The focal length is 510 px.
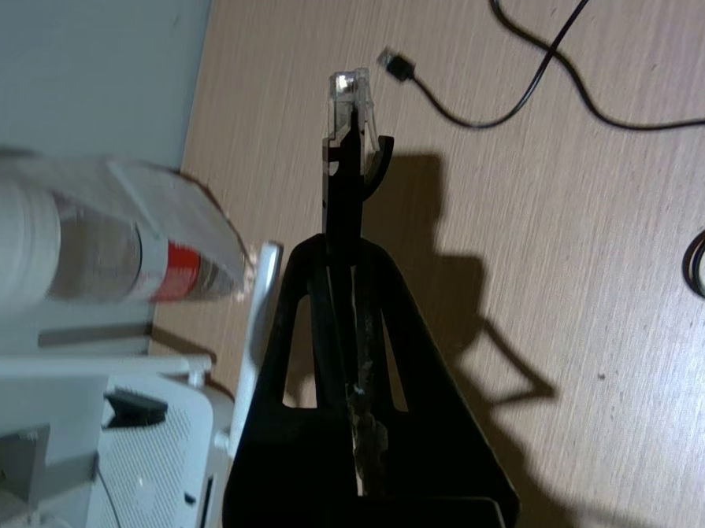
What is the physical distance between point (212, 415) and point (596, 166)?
351 millimetres

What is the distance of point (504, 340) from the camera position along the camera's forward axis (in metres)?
0.36

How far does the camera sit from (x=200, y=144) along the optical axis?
1.702 ft

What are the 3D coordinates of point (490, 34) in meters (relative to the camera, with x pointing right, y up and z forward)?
(0.100, 0.170, 0.394)

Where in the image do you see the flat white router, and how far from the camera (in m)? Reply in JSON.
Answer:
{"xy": [153, 468], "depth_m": 0.456}

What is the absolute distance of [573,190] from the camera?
0.35 meters

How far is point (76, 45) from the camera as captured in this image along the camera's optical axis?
1.257 ft

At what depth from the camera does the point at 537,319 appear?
35.5cm

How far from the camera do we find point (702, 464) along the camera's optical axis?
1.002 feet

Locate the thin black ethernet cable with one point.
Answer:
(350, 105)

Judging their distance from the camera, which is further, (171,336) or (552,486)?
(171,336)

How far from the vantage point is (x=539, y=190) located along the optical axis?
36.5cm

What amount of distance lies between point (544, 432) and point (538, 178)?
17.0 centimetres

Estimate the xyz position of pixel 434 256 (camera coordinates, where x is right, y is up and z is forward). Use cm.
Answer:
(6.0, 0.6, 39.3)

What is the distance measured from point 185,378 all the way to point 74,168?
207 millimetres

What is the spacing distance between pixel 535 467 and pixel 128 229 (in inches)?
12.43

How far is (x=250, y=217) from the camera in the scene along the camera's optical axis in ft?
1.55

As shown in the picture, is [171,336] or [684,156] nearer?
[684,156]
